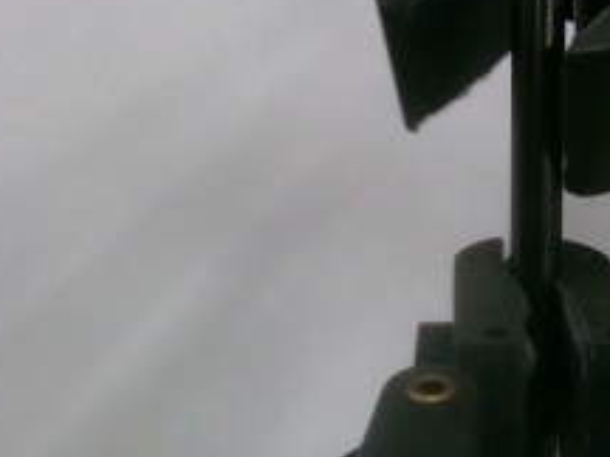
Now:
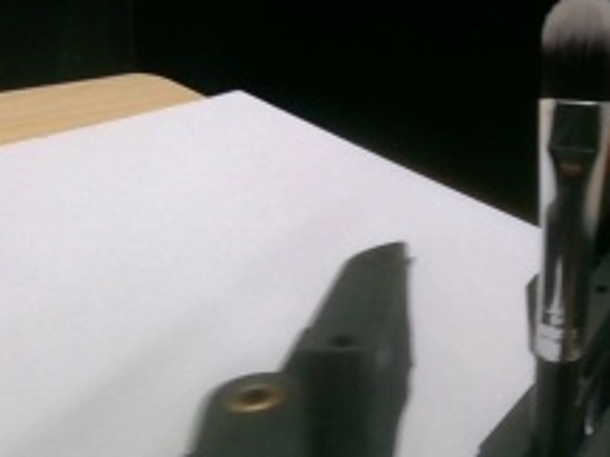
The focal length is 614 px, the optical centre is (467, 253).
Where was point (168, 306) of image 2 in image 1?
[133, 89]
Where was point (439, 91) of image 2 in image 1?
out of view
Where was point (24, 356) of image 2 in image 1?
out of view
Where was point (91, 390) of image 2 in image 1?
[55, 169]
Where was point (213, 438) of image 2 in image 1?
on the gripper
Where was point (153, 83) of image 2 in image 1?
out of view
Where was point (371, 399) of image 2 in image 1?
on the gripper
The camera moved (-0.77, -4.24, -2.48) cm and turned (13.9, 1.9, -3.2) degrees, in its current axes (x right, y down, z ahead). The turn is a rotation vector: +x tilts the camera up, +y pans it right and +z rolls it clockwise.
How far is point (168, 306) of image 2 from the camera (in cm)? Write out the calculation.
Same point in image 1: (133, 89)
Lens distortion: small
Without the rotation = (133, 89) rotated by (-13.9, -1.9, 3.2) degrees = (125, 222)
Shift in y = 222 - 306 = -84 px
Pixels from centre = 222 - 253 = -31 px
Depth = (focal length * move down - pixels from centre * move ahead) / shift = (614 * (-4.24) - (-31) * (-2.48)) / (-84) = (-2603.36 - 76.88) / (-84) = -2680.24 / (-84) = 31.9 cm
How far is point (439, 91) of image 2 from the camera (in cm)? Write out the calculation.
Same point in image 1: out of view, so can't triangulate
Depth ≈ 119.4 cm
